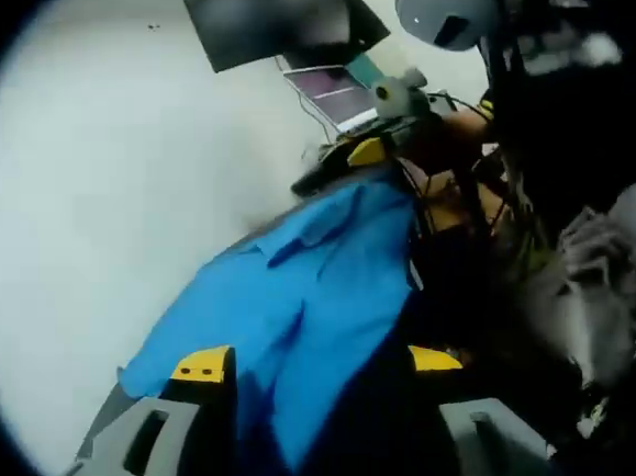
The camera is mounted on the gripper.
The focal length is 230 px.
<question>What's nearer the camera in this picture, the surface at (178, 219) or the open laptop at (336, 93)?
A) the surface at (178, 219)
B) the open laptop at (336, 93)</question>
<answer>B) the open laptop at (336, 93)</answer>
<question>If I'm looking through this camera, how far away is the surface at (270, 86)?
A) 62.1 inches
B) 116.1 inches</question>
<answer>A) 62.1 inches</answer>
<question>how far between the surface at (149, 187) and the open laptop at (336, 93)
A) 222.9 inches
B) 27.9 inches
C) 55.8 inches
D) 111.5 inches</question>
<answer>B) 27.9 inches</answer>
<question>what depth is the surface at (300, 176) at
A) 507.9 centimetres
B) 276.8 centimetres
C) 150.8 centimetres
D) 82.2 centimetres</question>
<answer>C) 150.8 centimetres</answer>
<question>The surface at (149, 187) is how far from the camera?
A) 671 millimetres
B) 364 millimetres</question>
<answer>A) 671 millimetres</answer>
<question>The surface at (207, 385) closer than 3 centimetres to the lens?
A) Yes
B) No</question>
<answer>B) No</answer>
